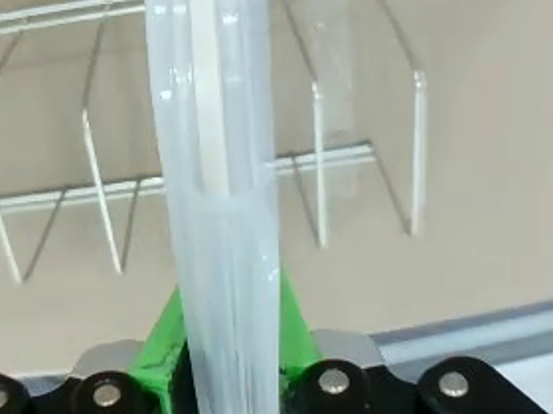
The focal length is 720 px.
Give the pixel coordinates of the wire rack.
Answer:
(58, 170)

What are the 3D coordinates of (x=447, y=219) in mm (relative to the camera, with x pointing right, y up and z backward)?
(89, -7, -370)

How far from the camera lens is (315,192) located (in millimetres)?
354

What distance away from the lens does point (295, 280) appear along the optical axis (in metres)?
0.381

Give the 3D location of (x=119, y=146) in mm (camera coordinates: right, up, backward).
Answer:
(-73, 28, -330)

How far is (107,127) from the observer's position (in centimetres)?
32.4

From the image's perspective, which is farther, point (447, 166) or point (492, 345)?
point (492, 345)

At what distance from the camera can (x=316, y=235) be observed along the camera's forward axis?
36.7cm

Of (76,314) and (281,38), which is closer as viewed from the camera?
(281,38)

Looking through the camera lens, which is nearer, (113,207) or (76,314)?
(113,207)

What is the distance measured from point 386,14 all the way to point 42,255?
209 mm

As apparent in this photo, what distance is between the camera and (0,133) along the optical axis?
12.57 inches

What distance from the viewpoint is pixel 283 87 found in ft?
1.057

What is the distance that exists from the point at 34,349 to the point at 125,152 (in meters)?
0.141

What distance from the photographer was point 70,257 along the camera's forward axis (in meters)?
0.361

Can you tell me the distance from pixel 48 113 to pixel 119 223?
68mm

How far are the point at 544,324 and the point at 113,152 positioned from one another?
1502 mm

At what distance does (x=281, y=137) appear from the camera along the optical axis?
33.5 cm
